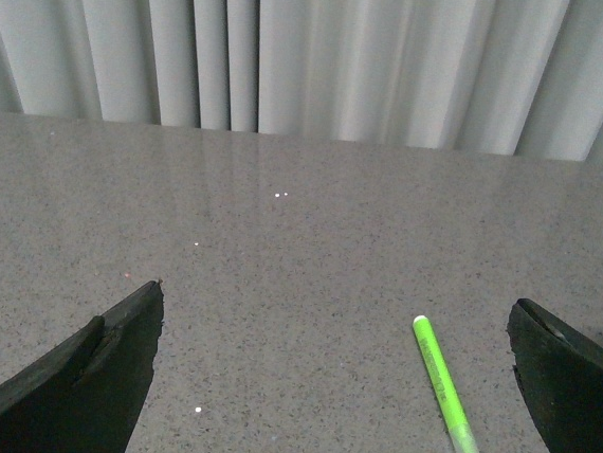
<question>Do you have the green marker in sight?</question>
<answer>yes</answer>
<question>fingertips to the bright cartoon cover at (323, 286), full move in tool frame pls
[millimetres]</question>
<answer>no bright cartoon cover in view</answer>
